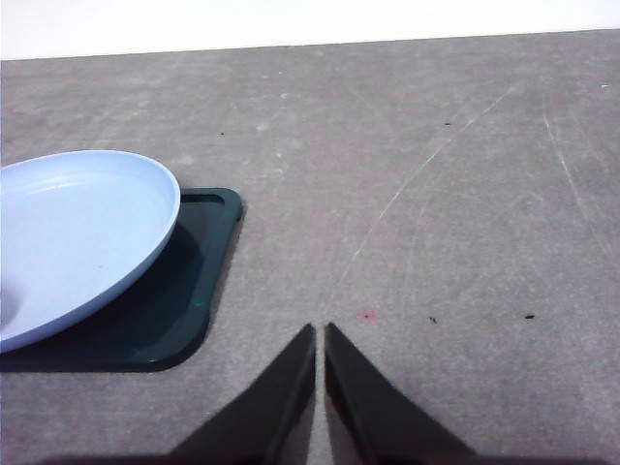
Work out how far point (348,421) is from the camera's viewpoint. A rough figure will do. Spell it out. Seventy-nine millimetres
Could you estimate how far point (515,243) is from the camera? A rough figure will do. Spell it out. Two hundred ninety-four millimetres
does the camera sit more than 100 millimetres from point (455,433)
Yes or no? Yes
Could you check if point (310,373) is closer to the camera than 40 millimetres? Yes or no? No
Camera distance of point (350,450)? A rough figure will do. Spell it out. Seventy-nine millimetres
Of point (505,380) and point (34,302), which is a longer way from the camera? Point (34,302)
